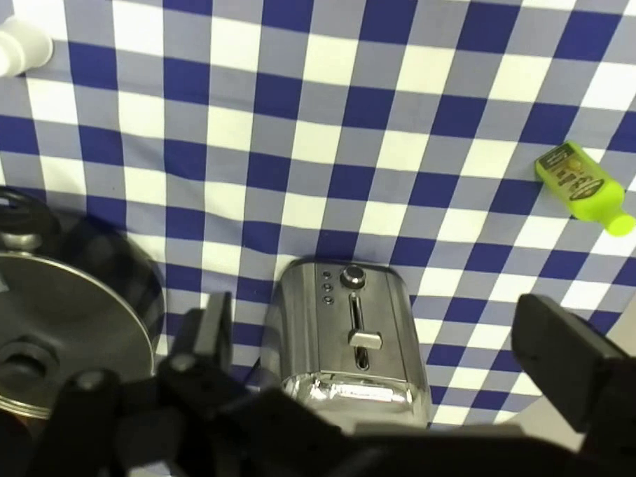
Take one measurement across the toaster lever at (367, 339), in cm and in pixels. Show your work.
Real size: about 3.1 cm
Endpoints: (348, 338), (382, 341)
Size in pixels = sqrt((382 - 348)^2 + (341 - 338)^2) = 34 px
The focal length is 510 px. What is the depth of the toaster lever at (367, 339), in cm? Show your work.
Distance = focal length * real size / size in pixels = 510 * 3.1 / 34 = 46.5 cm
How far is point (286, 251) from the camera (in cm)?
59.5
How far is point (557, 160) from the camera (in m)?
0.492
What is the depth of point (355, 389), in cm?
46.5
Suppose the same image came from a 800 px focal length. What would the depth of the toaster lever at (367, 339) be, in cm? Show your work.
Distance = focal length * real size / size in pixels = 800 * 3.1 / 34 = 72.9 cm
